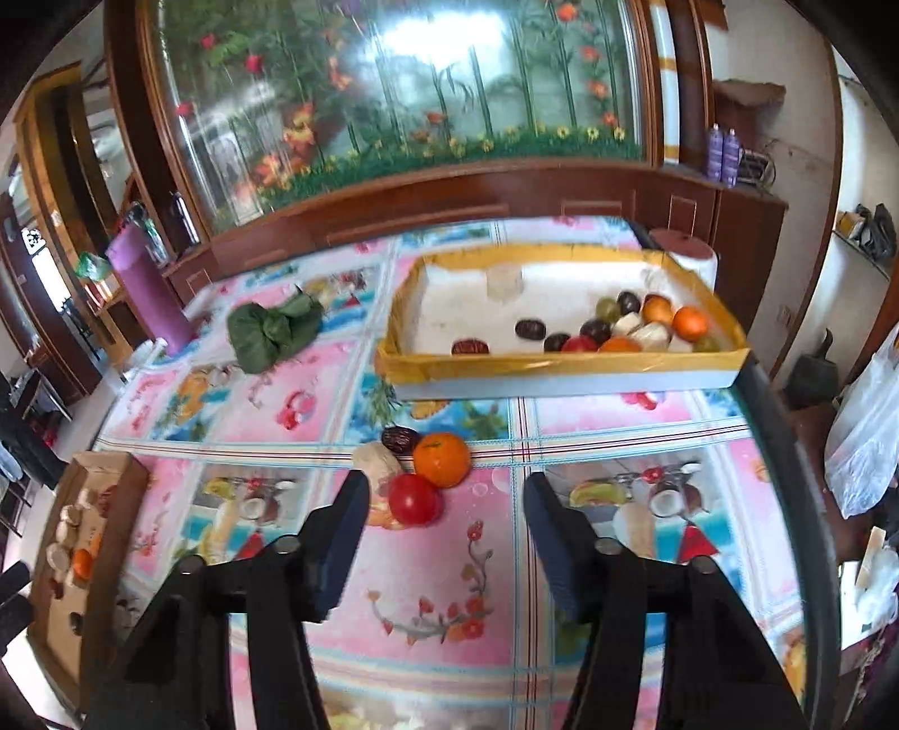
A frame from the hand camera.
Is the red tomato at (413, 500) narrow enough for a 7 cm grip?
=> yes
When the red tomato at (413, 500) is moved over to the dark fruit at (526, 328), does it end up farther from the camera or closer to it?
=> farther
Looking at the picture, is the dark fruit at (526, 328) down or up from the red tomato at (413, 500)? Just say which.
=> up
